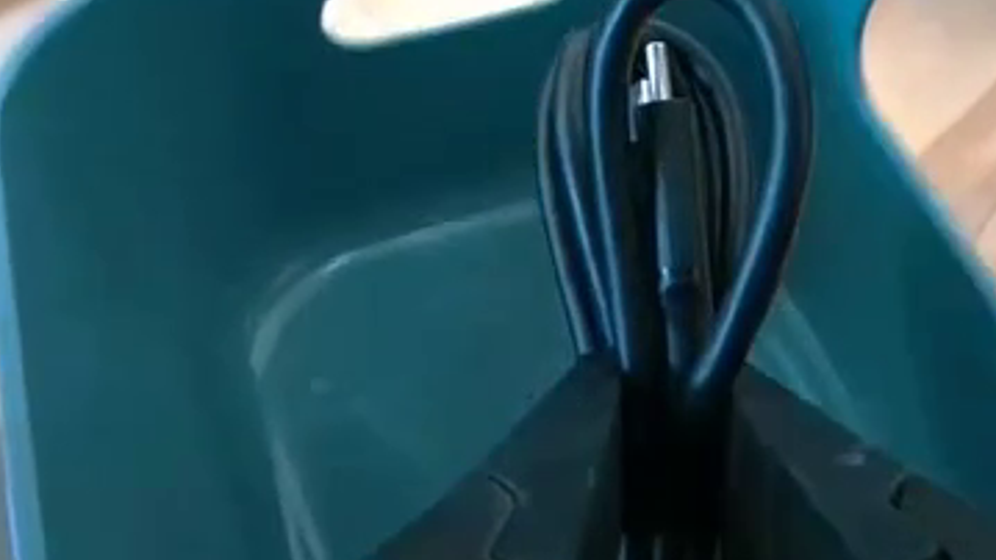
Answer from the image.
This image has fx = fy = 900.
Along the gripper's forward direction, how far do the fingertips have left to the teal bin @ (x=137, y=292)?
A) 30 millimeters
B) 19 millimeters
A

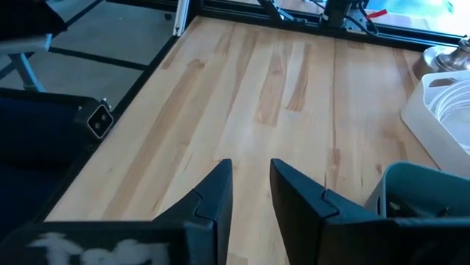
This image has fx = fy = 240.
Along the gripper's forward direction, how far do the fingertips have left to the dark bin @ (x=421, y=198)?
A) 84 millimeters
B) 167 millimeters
B

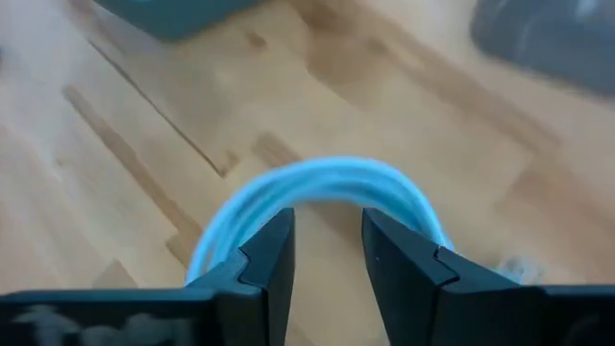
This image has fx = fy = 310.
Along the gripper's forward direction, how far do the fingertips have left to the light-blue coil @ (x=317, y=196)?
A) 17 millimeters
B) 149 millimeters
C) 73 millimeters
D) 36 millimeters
C

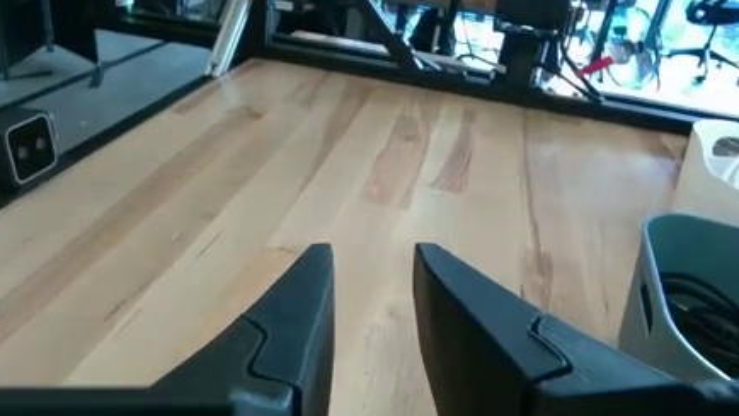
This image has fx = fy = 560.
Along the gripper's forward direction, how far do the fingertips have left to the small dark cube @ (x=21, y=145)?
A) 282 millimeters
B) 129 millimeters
A

